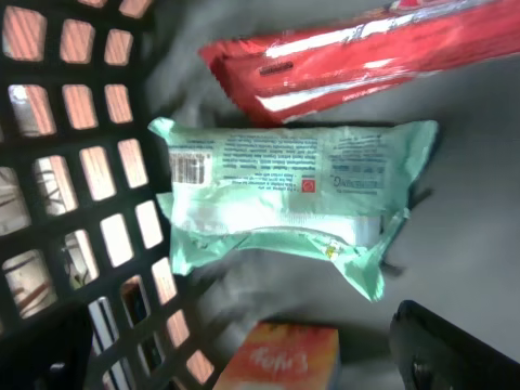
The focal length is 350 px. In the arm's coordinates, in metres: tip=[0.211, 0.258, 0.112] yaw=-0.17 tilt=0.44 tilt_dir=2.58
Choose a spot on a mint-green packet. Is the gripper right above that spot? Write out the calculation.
Mint-green packet: at (289, 191)
Going straight down, the gripper lands at: (299, 233)
Gap right in the picture ≈ -0.006 m
Gap up in the picture ≈ 0.018 m
Picture right, in the arm's axes = (cos(yaw), sin(yaw)) = (cos(-0.17), sin(-0.17)) = (0.986, -0.169)
Picture up, in the arm's axes = (-sin(yaw), cos(yaw)) = (0.169, 0.986)
Move = gap right × picture right + gap up × picture up = -0.006 × (0.986, -0.169) + 0.018 × (0.169, 0.986) = (-0.003, 0.019) m
Target = tip + move = (0.211, 0.258) + (-0.003, 0.019) = (0.208, 0.277) m
Length of the move = √((-0.003)² + 0.019²) = 0.019 m
Lined up (within 0.02 m)? 0.019 < 0.02, so yes
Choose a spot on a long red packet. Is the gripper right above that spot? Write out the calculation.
Long red packet: at (289, 74)
Going straight down, the gripper lands at: (299, 233)
Gap right in the picture ≈ -0.013 m
Gap up in the picture ≈ 0.067 m
Picture right, in the arm's axes = (cos(yaw), sin(yaw)) = (cos(-0.17), sin(-0.17)) = (0.986, -0.169)
Picture up, in the arm's axes = (-sin(yaw), cos(yaw)) = (0.169, 0.986)
Move = gap right × picture right + gap up × picture up = -0.013 × (0.986, -0.169) + 0.067 × (0.169, 0.986) = (-0.001, 0.068) m
Target = tip + move = (0.211, 0.258) + (-0.001, 0.068) = (0.210, 0.326) m
Length of the move = √((-0.001)² + 0.068²) = 0.068 m
Lined up (within 0.02 m)? 0.068 ≥ 0.02, so no
